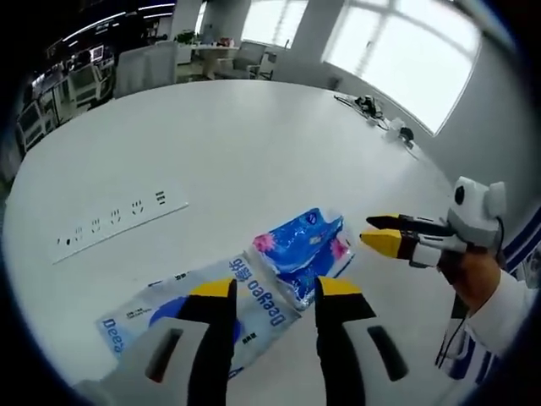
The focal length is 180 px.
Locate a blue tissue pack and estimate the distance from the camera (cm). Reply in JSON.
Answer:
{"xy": [306, 244], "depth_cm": 23.2}

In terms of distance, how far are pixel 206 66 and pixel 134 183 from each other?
3.596 meters

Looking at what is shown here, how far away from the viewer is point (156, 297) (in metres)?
0.139

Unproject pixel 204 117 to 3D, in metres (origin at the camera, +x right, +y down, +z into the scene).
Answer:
(-0.184, -0.216, 0.396)

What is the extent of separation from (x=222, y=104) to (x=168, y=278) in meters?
0.490

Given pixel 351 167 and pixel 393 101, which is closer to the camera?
pixel 351 167

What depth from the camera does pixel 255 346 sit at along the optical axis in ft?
0.464

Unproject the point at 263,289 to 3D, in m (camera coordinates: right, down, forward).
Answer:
(-0.013, 0.095, 0.176)

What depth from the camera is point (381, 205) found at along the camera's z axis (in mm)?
371

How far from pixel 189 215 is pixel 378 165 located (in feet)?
1.778

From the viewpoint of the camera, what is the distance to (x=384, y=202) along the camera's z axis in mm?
381

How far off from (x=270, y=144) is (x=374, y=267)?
32.8 cm

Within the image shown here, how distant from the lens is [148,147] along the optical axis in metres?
0.283

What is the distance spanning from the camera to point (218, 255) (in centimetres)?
20.8

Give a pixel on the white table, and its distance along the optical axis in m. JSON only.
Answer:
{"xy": [254, 144], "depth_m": 0.371}

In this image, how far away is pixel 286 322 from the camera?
161 mm

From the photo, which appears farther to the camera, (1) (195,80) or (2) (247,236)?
(1) (195,80)

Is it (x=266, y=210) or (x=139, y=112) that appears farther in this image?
(x=139, y=112)

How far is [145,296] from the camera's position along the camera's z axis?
0.134m

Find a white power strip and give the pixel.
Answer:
(118, 218)
